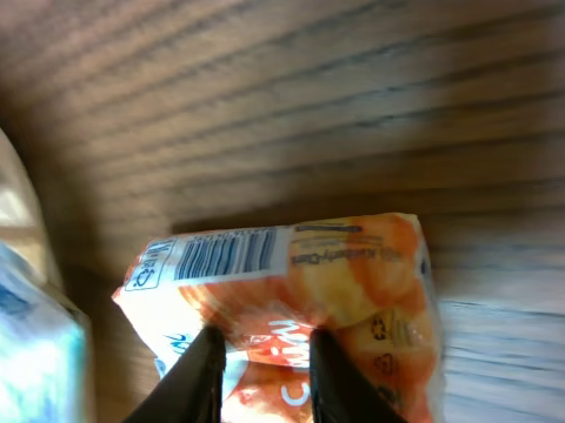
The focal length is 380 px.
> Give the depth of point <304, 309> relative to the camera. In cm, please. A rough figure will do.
The depth is 8cm.
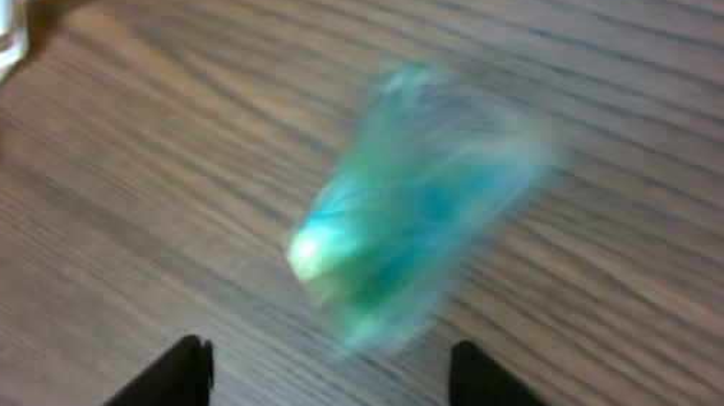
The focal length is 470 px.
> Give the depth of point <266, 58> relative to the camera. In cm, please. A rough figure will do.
The depth is 17cm.
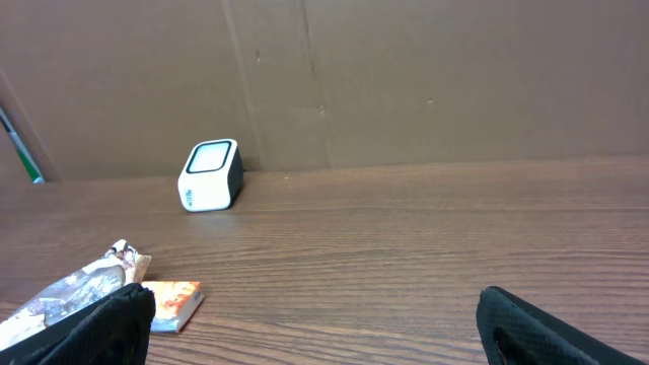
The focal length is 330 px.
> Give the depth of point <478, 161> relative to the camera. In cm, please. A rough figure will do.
The depth is 58cm.
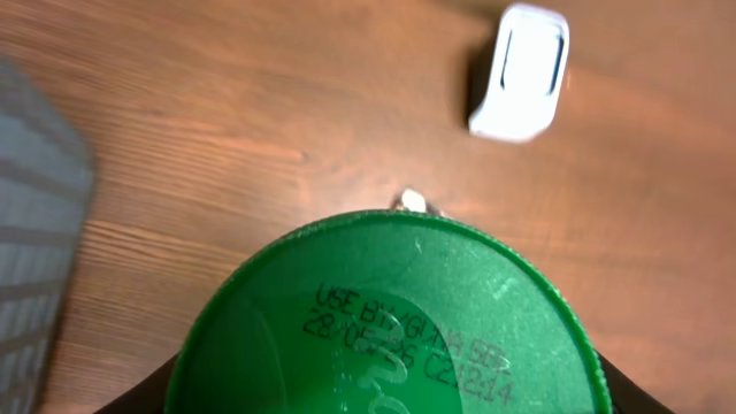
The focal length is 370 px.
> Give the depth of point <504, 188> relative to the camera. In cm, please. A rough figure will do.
The depth is 47cm.
